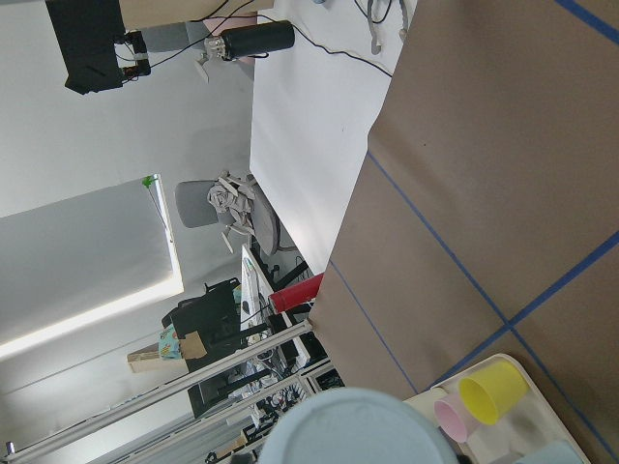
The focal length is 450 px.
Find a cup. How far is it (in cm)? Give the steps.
Position in the image: (495, 387)
Opposite edges: (467, 408), (519, 373)
Size in pixels = √((519 - 467)² + (408 - 373)²) = 63 px
Physical size ≈ 9.6 cm
Distance = focal length × physical size / size in pixels = 450 × 9.6 / 63 = 68.6 cm
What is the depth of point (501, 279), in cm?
66.7
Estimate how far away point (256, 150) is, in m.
1.690
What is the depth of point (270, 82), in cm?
139.0
